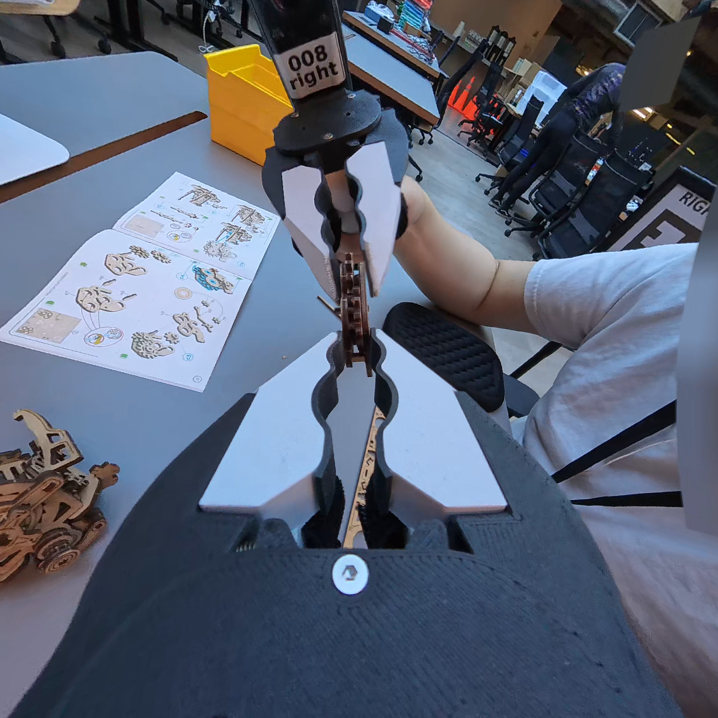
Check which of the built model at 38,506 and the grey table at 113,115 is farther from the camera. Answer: the grey table
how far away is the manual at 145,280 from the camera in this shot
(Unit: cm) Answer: around 28.7 cm
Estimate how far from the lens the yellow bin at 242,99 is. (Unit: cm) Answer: around 44.1 cm
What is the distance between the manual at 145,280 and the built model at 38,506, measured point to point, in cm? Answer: around 20.7 cm
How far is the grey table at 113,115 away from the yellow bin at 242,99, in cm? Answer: around 17.5 cm
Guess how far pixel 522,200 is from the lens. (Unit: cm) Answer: around 437.9 cm
